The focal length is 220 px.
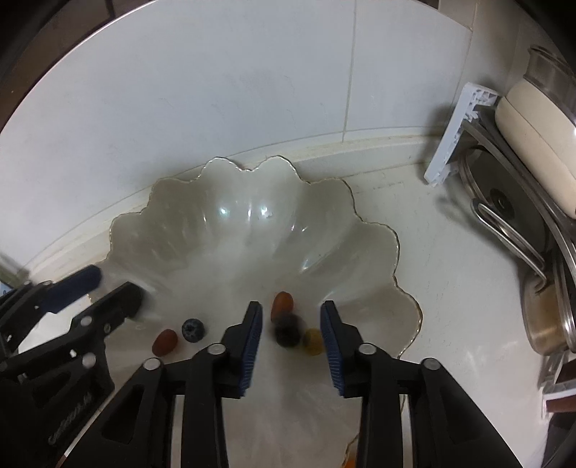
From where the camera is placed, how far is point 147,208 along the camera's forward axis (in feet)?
0.623

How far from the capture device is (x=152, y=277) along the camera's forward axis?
7.90 inches

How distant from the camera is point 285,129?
0.211 m

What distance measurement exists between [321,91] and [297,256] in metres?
0.168

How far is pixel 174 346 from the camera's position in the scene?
0.562ft

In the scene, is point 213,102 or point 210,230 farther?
point 210,230

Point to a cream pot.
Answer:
[533,130]

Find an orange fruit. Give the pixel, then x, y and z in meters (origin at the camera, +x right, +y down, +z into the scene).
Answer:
[282, 301], at (-0.008, 0.047, 0.185)

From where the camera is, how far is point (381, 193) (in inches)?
10.49

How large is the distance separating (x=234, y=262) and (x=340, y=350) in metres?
0.163

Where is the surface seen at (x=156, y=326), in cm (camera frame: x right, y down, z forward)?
(-13.6, 8.0, 18.2)

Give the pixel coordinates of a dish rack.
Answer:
[450, 151]

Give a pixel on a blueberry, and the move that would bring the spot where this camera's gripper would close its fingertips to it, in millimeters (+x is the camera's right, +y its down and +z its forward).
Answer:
[193,329], offset (-89, 38, 46)

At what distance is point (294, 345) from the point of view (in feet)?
0.566

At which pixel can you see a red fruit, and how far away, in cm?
[165,342], 16.7 cm

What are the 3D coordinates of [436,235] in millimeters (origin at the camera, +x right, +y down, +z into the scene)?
(181, -14, 234)

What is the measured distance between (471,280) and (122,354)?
389 mm

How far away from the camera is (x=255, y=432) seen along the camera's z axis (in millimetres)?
138

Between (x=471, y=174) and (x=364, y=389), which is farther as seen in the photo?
(x=471, y=174)

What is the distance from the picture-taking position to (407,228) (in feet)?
0.789

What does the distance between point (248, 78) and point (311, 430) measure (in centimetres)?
30.5

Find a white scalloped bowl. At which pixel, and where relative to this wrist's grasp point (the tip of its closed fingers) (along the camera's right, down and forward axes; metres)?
(162, 216), offset (-0.134, -0.068, 0.070)

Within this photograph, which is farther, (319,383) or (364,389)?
(319,383)
